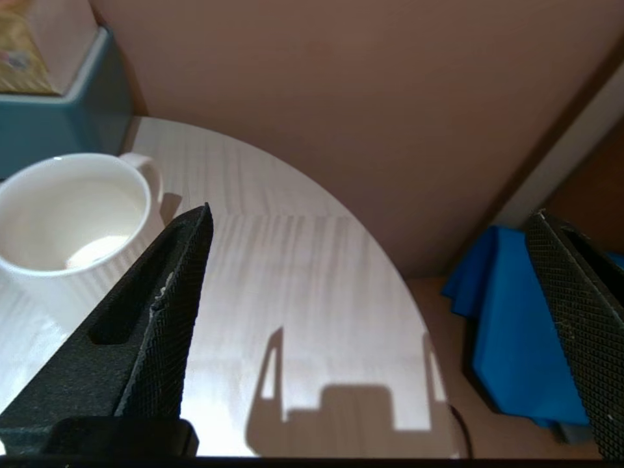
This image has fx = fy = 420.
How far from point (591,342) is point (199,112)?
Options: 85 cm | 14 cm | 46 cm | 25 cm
46 cm
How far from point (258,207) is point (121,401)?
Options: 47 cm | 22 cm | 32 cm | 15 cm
32 cm
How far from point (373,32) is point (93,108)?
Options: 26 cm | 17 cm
26 cm
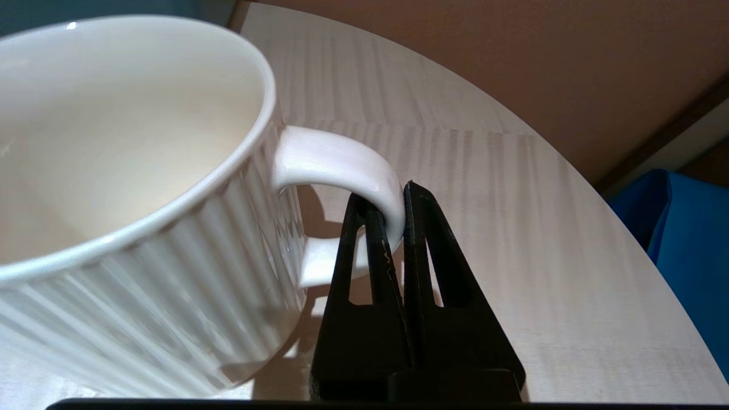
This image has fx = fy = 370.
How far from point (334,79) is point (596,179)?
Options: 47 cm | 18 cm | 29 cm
47 cm
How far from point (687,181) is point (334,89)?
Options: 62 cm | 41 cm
41 cm
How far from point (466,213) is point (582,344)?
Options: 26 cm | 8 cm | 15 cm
8 cm
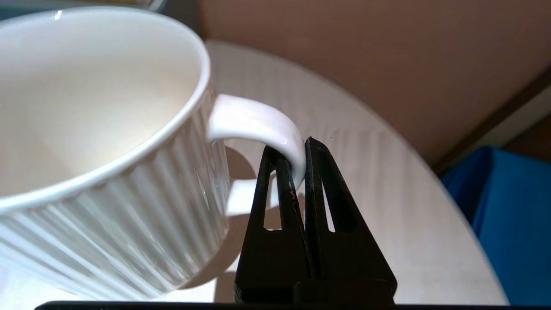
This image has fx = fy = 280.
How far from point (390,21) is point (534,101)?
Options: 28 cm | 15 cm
28 cm
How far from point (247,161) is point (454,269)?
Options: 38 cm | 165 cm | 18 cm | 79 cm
18 cm
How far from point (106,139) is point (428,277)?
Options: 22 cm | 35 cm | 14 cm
22 cm
